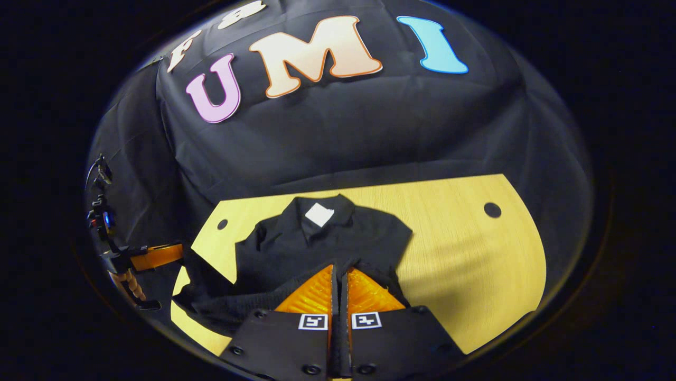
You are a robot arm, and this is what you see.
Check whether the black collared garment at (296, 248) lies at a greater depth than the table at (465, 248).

Yes.

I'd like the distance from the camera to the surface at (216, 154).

23.2 inches.

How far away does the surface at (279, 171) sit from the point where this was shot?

24.5 inches.

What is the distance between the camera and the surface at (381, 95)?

14.5 inches.

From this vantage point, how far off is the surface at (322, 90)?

15.1 inches.

